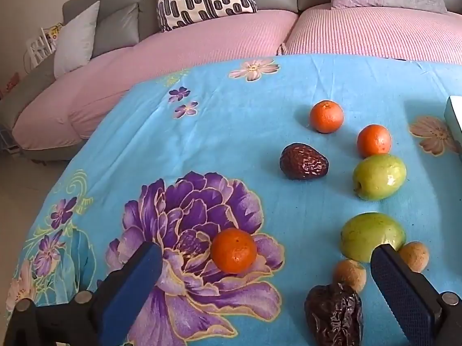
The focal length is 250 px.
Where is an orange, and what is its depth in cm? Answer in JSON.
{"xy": [234, 252], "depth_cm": 15.4}
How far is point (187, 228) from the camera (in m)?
0.19
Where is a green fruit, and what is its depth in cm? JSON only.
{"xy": [379, 176], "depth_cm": 18.8}
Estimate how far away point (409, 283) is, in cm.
7.2
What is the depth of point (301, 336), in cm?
13.5
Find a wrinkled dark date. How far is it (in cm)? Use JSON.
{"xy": [333, 307], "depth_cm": 12.7}
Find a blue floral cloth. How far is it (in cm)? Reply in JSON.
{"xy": [179, 165], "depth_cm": 23.0}
